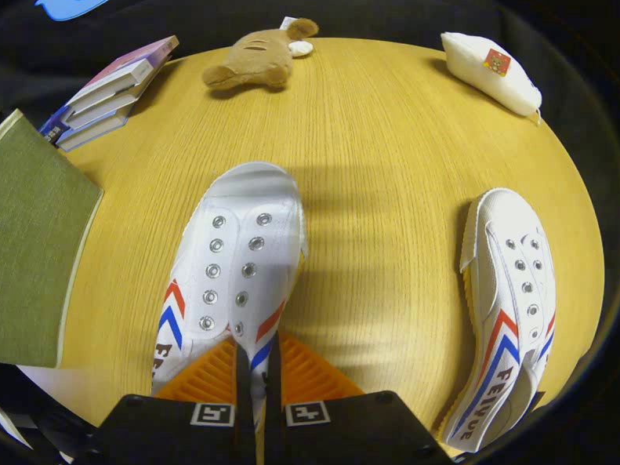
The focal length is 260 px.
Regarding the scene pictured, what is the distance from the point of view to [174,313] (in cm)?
13.3

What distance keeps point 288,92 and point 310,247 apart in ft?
0.833

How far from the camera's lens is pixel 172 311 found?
0.439 feet

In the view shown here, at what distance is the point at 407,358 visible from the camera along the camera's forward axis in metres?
0.156

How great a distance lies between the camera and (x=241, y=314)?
0.422 feet

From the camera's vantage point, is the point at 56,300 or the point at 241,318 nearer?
the point at 241,318

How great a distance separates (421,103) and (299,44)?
248 mm

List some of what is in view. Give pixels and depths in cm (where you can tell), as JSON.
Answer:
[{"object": "white shoe", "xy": [237, 257]}, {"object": "plush toy", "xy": [258, 56], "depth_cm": 26.7}, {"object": "storage box", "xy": [10, 257]}, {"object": "table", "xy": [380, 138], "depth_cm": 24.7}, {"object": "white pouch", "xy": [488, 72]}]

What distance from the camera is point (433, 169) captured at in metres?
0.223

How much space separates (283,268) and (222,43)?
69.5 cm

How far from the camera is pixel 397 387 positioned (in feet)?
0.482

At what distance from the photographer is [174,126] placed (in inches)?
11.71

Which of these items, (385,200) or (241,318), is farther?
(385,200)

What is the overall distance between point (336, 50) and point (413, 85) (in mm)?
188

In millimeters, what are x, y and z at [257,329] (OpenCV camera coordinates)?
(-26, 59, 124)

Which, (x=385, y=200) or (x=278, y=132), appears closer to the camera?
(x=385, y=200)

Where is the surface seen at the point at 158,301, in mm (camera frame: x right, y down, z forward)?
(-127, 69, 186)

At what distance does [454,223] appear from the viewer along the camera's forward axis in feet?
0.647
